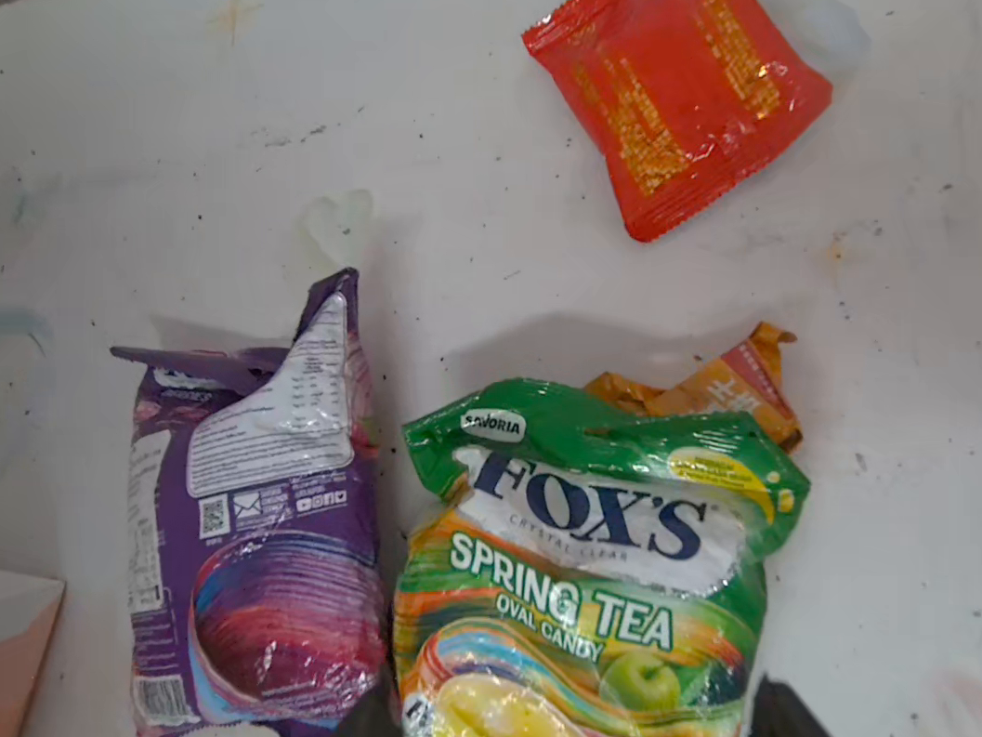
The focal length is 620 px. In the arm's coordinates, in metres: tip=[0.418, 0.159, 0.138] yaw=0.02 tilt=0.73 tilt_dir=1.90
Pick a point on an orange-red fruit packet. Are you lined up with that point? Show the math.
Orange-red fruit packet: at (694, 95)
Where the gripper would land if lowered vertically: (647, 624)
Gap right in the picture ~ 0.019 m
Gap up in the picture ~ 0.169 m
Picture right, in the arm's axes = (cos(yaw), sin(yaw)) = (cos(0.02), sin(0.02)) = (1.000, 0.020)
Picture up, in the arm's axes = (-sin(yaw), cos(yaw)) = (-0.020, 1.000)
Move = gap right * picture right + gap up * picture up = 0.019 * (1.000, 0.020) + 0.169 * (-0.020, 1.000) = (0.016, 0.169) m
New position = tip + move = (0.418, 0.159) + (0.016, 0.169) = (0.434, 0.328) m
Length of the move = sqrt(0.016**2 + 0.169**2) = 0.170 m
Lined up (within 0.02 m)? 0.170 >= 0.02, so no
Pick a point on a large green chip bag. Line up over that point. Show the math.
Large green chip bag: at (582, 583)
Where the gripper would land if lowered vertically: (647, 624)
Gap right in the picture ~ -0.018 m
Gap up in the picture ~ 0.010 m
Picture right, in the arm's axes = (cos(yaw), sin(yaw)) = (cos(0.02), sin(0.02)) = (1.000, 0.020)
Picture up, in the arm's axes = (-sin(yaw), cos(yaw)) = (-0.020, 1.000)
Move = gap right * picture right + gap up * picture up = -0.018 * (1.000, 0.020) + 0.010 * (-0.020, 1.000) = (-0.018, 0.010) m
New position = tip + move = (0.418, 0.159) + (-0.018, 0.010) = (0.400, 0.169) m
Length of the move = sqrt((-0.018)**2 + 0.010**2) = 0.021 m
Lined up already (within 0.02 m)? 0.021 >= 0.02, so no
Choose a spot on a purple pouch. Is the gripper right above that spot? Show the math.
Purple pouch: at (254, 583)
Where the gripper would land if lowered vertically: (647, 624)
Gap right in the picture ~ -0.127 m
Gap up in the picture ~ 0.009 m
Picture right, in the arm's axes = (cos(yaw), sin(yaw)) = (cos(0.02), sin(0.02)) = (1.000, 0.020)
Picture up, in the arm's axes = (-sin(yaw), cos(yaw)) = (-0.020, 1.000)
Move = gap right * picture right + gap up * picture up = -0.127 * (1.000, 0.020) + 0.009 * (-0.020, 1.000) = (-0.127, 0.006) m
New position = tip + move = (0.418, 0.159) + (-0.127, 0.006) = (0.291, 0.165) m
Length of the move = sqrt((-0.127)**2 + 0.006**2) = 0.127 m
Lined up (within 0.02 m)? 0.127 >= 0.02, so no
